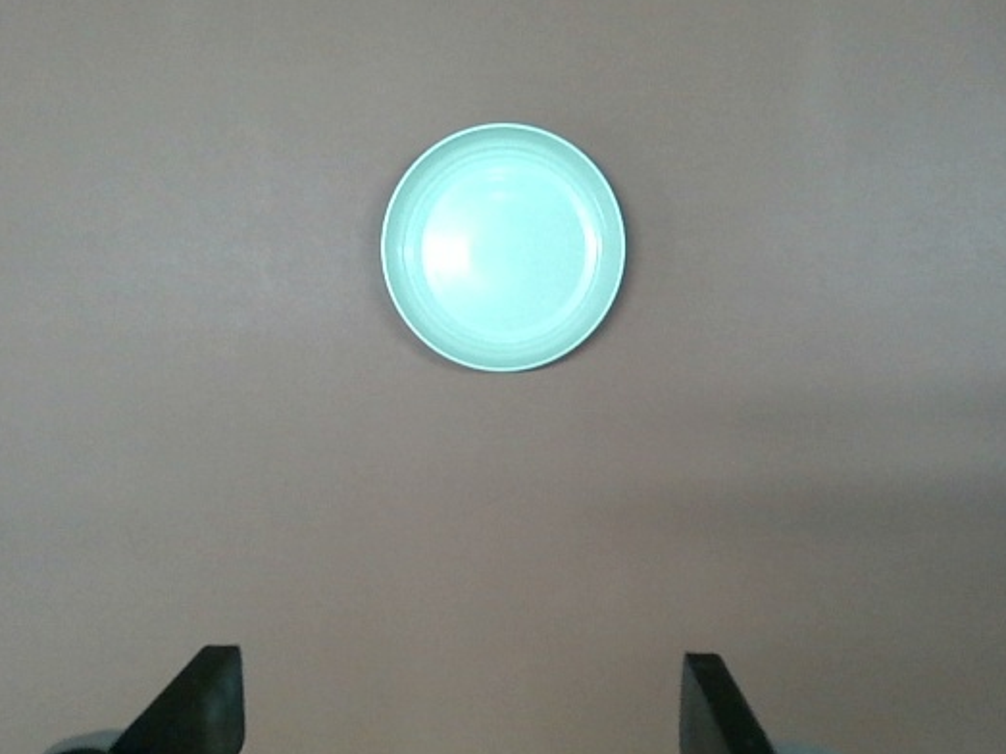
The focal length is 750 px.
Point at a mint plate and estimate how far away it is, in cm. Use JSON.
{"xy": [504, 247], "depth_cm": 63.0}
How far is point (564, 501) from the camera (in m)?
0.663
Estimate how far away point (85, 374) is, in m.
0.661
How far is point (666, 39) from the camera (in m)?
0.611
